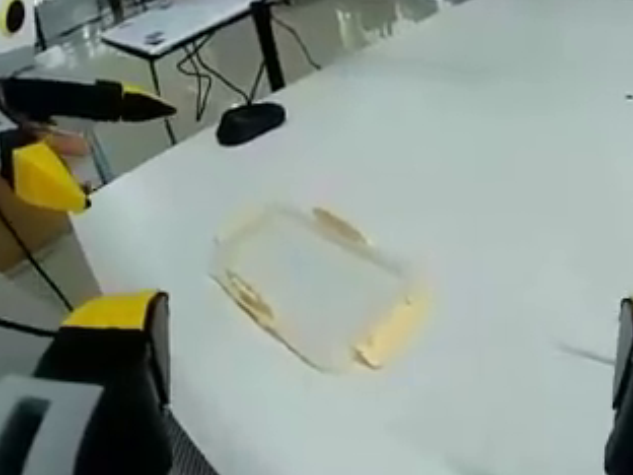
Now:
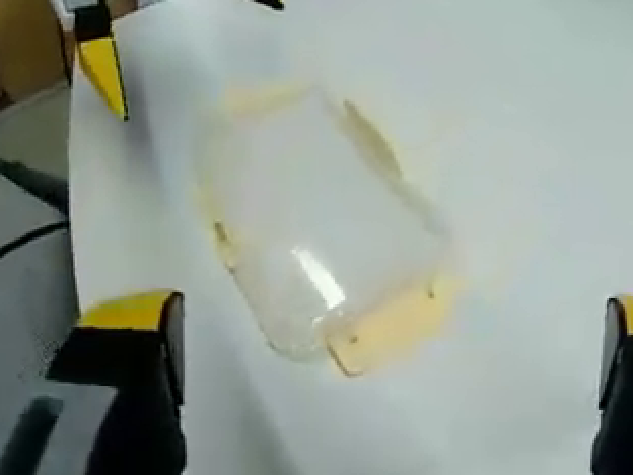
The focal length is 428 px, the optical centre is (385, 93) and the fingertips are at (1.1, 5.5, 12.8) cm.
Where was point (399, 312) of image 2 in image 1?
[397, 319]
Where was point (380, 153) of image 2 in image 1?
[347, 233]
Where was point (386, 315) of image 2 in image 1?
[389, 323]
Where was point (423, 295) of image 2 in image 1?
[403, 304]
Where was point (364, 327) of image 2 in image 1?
[375, 334]
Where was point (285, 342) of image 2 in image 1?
[326, 362]
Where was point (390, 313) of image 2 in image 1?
[391, 321]
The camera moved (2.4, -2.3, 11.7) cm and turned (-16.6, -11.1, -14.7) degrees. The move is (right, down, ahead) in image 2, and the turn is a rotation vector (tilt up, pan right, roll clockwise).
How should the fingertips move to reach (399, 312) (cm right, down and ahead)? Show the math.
In image 1: (397, 319)
Lens distortion: too large to triangulate
Depth by eye ≈ 17.7 cm
Right of the camera ≈ 0.6 cm
Down from the camera ≈ 10.0 cm
From the fingertips = (right, down, depth) − fingertips = (0.6, 10.0, 17.7) − (1.1, 5.5, 12.8) = (-0.5, 4.5, 4.9) cm
If I closed now, would that point be between the fingertips? no
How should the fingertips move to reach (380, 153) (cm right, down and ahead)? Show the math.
In image 1: (347, 233)
Lens distortion: too large to triangulate
Depth by eye ≈ 24.1 cm
Right of the camera = (x − centre x) × depth ÷ focal length = (380 − 385) × 24.1 ÷ 428 = -0.3 cm
Down from the camera = (y − centre y) × depth ÷ focal length = (153 − 93) × 24.1 ÷ 428 = 3.4 cm
From the fingertips = (right, down, depth) − fingertips = (-0.3, 3.4, 24.1) − (1.1, 5.5, 12.8) = (-1.4, -2.1, 11.3) cm
If I closed now, would that point be between the fingertips? no
